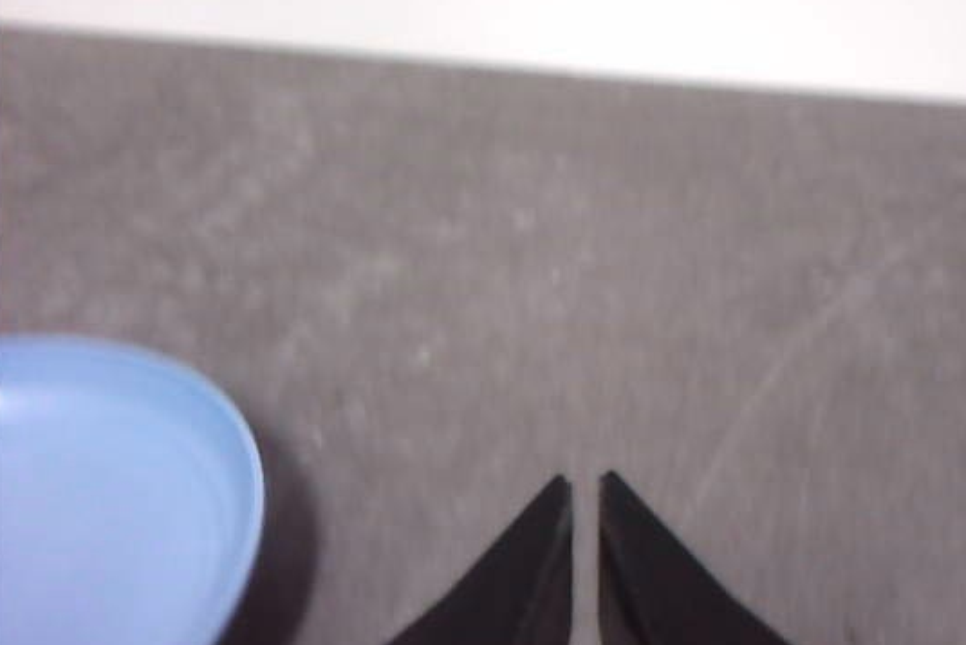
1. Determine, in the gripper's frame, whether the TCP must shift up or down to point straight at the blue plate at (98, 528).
down
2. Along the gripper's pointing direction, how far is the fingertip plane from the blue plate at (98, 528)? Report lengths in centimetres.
11.9
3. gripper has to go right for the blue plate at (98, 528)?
No.
